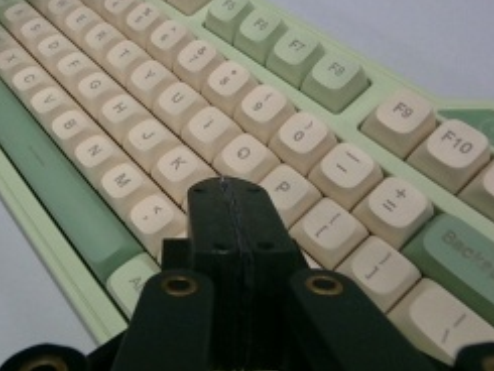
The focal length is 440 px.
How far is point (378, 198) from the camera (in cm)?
13.4
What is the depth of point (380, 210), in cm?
13.2
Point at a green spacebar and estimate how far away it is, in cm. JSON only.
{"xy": [101, 238], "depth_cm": 15.0}
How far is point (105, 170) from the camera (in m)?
0.165
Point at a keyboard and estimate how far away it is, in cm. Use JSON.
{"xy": [128, 79], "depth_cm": 18.7}
